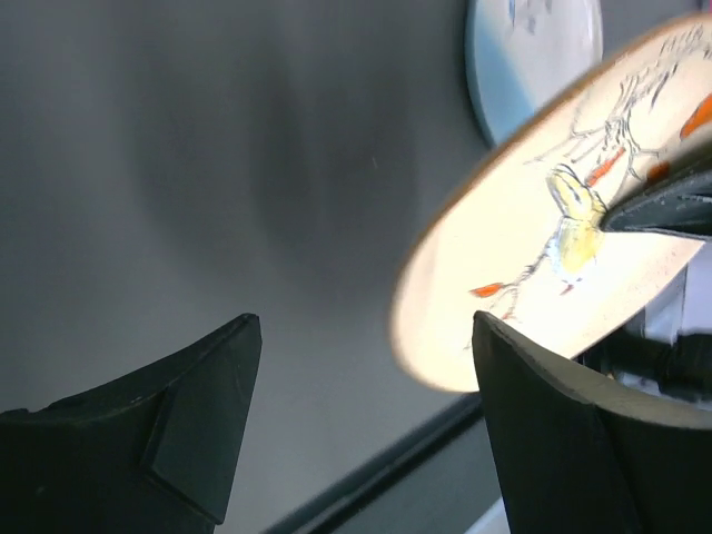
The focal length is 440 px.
Prompt: The spot at column 139, row 414 and the spot at column 239, row 367: distance, in centimeters? Answer in JSON.
Response: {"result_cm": 5.4}

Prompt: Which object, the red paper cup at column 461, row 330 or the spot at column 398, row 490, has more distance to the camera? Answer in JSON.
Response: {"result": null}

Prompt: Give a pixel on a tan-peach plate, and its distance along the optical axis in centimeters. Answer in JSON.
Response: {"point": [556, 267], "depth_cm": 23.0}

